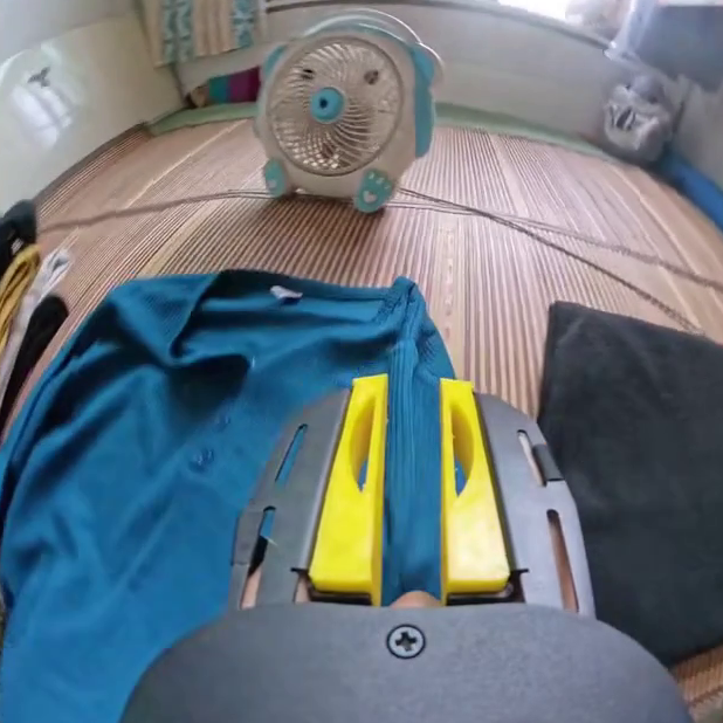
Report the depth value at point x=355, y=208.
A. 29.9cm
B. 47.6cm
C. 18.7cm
B
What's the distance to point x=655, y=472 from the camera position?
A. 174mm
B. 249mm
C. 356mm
A
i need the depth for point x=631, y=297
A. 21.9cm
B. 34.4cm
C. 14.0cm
B
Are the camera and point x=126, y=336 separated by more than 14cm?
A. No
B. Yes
B
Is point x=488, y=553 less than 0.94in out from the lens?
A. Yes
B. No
B
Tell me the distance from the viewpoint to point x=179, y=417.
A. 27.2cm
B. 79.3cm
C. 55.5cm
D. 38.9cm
A
